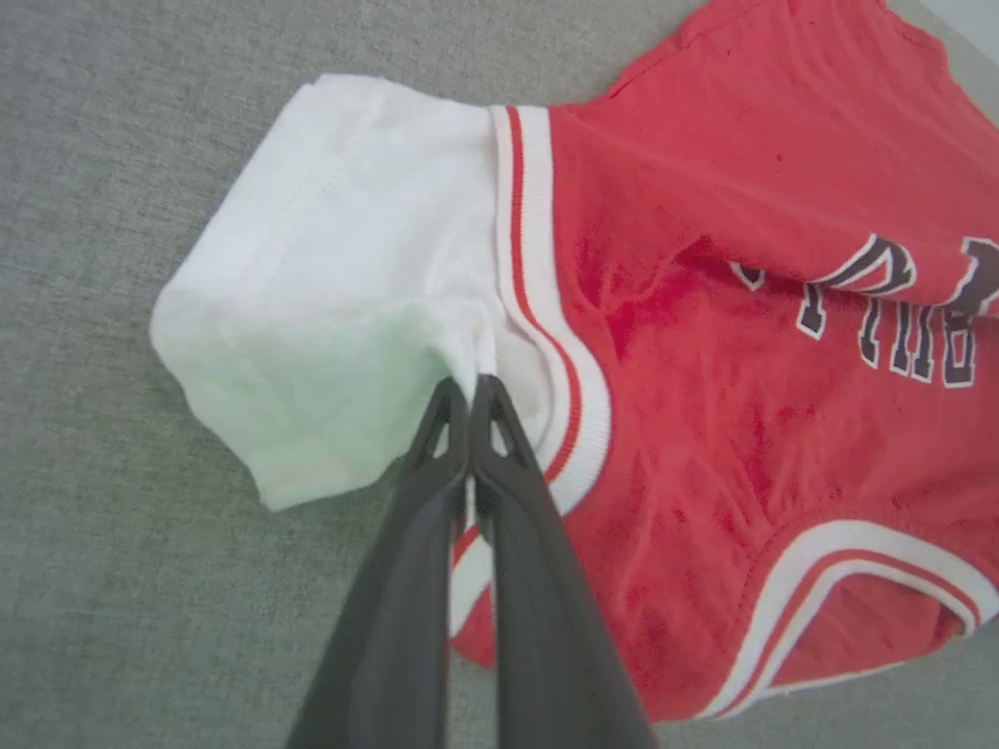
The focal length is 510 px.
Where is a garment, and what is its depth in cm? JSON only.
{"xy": [824, 448], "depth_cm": 16.8}
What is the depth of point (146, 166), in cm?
12.3
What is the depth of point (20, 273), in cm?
11.2
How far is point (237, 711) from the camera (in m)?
0.118
